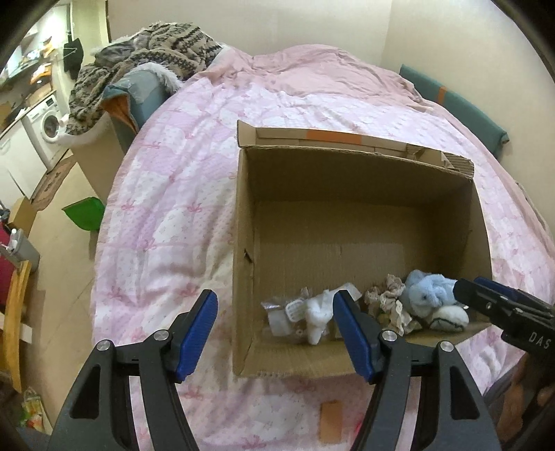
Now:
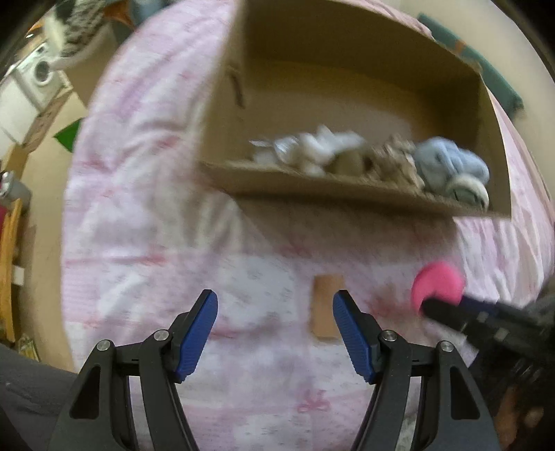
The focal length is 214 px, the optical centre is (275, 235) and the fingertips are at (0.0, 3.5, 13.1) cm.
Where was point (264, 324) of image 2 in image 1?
[284, 438]
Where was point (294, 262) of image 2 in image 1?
[304, 395]
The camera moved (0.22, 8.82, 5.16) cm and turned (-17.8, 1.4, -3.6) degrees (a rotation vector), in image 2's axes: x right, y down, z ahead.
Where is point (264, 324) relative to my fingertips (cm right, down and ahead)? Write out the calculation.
Match in image 1: (284, 438)
Lens distortion: too large to triangulate
Depth by eye: about 15.4 cm
Right of the camera: about -0.8 cm
Down from the camera: about 6.8 cm
Offset = (right, down, depth) - fingertips = (-0.8, 6.8, 15.4) - (0.0, 3.5, 13.1) = (-0.8, 3.3, 2.3) cm
Between the fingers? no
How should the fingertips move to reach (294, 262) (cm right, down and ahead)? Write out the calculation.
Match in image 1: (304, 395)
Lens distortion: too large to triangulate
Depth by eye: about 17.3 cm
Right of the camera = (x - centre x) * depth / focal length = (294 - 275) * 17.3 / 214 = 1.5 cm
Down from the camera = (y - centre y) * depth / focal length = (262 - 235) * 17.3 / 214 = 2.2 cm
Offset = (right, down, depth) - fingertips = (1.5, 2.2, 17.3) - (0.0, 3.5, 13.1) = (1.5, -1.3, 4.2) cm
Between the fingers? no
